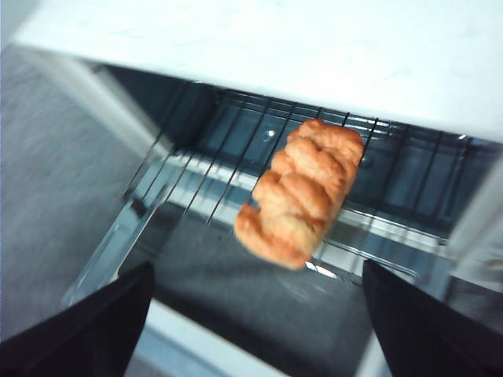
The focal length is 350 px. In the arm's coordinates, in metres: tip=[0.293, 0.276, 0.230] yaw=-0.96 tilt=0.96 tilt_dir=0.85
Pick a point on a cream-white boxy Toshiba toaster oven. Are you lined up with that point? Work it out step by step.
Cream-white boxy Toshiba toaster oven: at (159, 82)
Going straight down, the gripper lands at: (336, 349)
Error right in the image ≈ -0.122 m
Error up in the image ≈ 0.215 m
Image right, in the arm's axes = (cos(yaw), sin(yaw)) = (cos(-0.96), sin(-0.96)) = (0.574, -0.819)
Image up, in the arm's axes = (-sin(yaw), cos(yaw)) = (0.819, 0.574)
Move = error right × image right + error up × image up = -0.122 × (0.574, -0.819) + 0.215 × (0.819, 0.574) = (0.106, 0.223) m
Goal = tip + move = (0.293, 0.276) + (0.106, 0.223) = (0.399, 0.499) m
Length of the move = √(0.106² + 0.223²) = 0.247 m
Lined up (within 0.02 m)? 0.247 ≥ 0.02, so no
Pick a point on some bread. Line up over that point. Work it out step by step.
Bread: at (299, 195)
Going straight down, the gripper lands at: (336, 349)
Error right in the image ≈ 0.002 m
Error up in the image ≈ 0.068 m
Image right, in the arm's axes = (cos(yaw), sin(yaw)) = (cos(-0.96), sin(-0.96)) = (0.574, -0.819)
Image up, in the arm's axes = (-sin(yaw), cos(yaw)) = (0.819, 0.574)
Move = error right × image right + error up × image up = 0.002 × (0.574, -0.819) + 0.068 × (0.819, 0.574) = (0.057, 0.037) m
Goal = tip + move = (0.293, 0.276) + (0.057, 0.037) = (0.350, 0.313) m
Length of the move = √(0.057² + 0.037²) = 0.068 m
Already lined up (within 0.02 m)? 0.068 ≥ 0.02, so no
